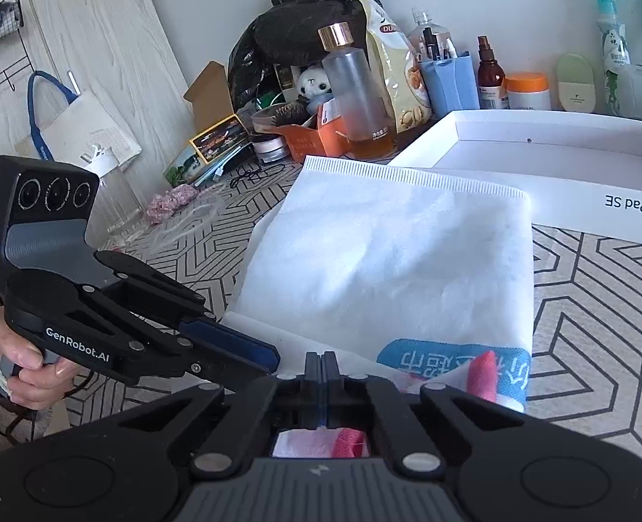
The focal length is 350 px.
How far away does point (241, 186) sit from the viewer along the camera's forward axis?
0.56 metres

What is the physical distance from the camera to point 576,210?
0.21 metres

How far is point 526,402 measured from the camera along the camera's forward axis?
0.14m

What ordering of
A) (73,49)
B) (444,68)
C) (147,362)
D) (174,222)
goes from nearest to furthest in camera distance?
1. (147,362)
2. (444,68)
3. (174,222)
4. (73,49)

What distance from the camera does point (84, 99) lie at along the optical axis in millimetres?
731

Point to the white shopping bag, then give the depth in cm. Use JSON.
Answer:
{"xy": [392, 271], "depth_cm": 22.3}

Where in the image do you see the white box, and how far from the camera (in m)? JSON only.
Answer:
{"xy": [554, 170], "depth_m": 0.290}

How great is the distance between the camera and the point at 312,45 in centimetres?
44.1

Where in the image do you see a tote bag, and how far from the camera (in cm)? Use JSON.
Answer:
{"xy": [73, 132], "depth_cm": 73.9}

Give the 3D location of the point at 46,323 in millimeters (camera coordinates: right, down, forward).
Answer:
(-123, 27, 122)

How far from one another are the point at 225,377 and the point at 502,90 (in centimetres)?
52.0

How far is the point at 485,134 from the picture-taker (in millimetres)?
385

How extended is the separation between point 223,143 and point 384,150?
0.30 m

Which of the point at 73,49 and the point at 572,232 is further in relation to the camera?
the point at 73,49

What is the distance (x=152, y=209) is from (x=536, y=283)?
0.58m

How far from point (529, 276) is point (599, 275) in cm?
6.0

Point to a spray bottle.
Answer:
(611, 27)

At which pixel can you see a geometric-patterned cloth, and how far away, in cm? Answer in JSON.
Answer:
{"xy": [611, 309], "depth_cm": 15.6}

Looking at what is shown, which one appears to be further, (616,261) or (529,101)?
(529,101)

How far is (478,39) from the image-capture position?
41.6 centimetres

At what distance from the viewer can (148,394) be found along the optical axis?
0.760ft

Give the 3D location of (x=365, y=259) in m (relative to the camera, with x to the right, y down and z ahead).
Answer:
(0.029, -0.001, 0.234)
